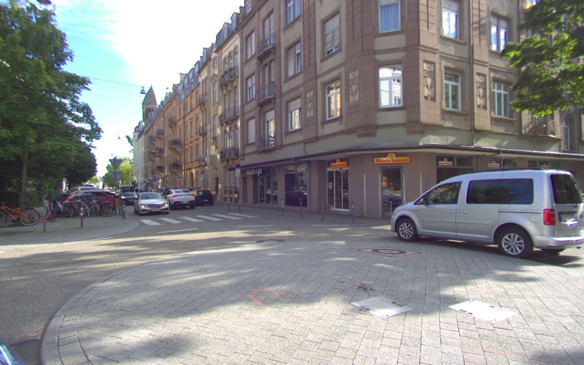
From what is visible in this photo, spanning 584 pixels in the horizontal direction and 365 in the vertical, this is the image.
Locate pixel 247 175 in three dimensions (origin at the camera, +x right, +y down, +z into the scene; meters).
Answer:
(-3.75, -0.58, 28.65)

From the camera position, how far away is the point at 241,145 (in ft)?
97.9

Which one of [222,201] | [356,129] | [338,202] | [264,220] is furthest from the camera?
[222,201]

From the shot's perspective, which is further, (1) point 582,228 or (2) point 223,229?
(2) point 223,229

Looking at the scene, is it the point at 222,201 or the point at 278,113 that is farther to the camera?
the point at 222,201

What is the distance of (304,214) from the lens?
723 inches

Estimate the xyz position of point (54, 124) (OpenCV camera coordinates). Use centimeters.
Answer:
(-1121, -264, 1561)

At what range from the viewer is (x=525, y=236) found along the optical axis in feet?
23.1

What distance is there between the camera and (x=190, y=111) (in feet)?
149

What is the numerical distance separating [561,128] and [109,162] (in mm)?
28772

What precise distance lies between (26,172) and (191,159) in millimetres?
28823

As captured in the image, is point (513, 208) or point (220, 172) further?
point (220, 172)

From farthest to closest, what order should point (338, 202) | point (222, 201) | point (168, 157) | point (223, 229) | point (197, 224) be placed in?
point (168, 157)
point (222, 201)
point (338, 202)
point (197, 224)
point (223, 229)

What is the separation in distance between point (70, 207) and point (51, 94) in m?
7.55

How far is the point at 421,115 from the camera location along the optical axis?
16019 mm

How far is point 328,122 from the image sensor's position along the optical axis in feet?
62.9

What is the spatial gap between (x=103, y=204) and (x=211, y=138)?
18.5m

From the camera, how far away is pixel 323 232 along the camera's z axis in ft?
36.7

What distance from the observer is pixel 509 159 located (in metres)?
20.2

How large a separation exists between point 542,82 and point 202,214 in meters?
17.4

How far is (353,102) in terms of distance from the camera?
17.2 metres

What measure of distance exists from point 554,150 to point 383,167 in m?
13.0

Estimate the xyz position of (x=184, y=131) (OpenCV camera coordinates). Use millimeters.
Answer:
(-15378, -7169, 48558)
